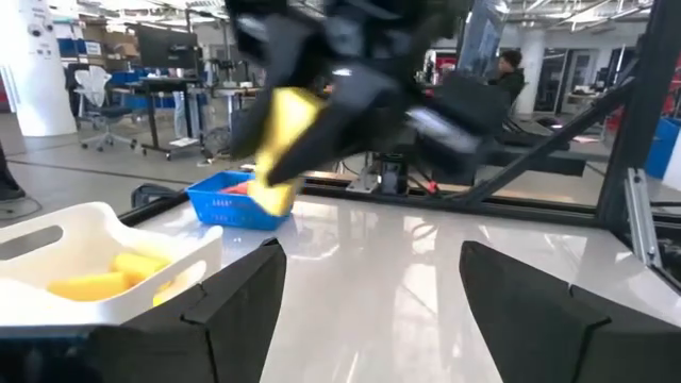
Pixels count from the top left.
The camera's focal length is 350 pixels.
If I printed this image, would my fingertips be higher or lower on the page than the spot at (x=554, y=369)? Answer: higher
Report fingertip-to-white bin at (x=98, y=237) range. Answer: 41.0 centimeters
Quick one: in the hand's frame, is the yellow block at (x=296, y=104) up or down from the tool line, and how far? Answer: up: 3.8 centimeters
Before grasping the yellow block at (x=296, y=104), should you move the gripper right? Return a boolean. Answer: false
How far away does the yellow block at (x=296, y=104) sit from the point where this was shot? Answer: 18.2 centimeters
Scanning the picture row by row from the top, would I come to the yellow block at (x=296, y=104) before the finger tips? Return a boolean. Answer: true
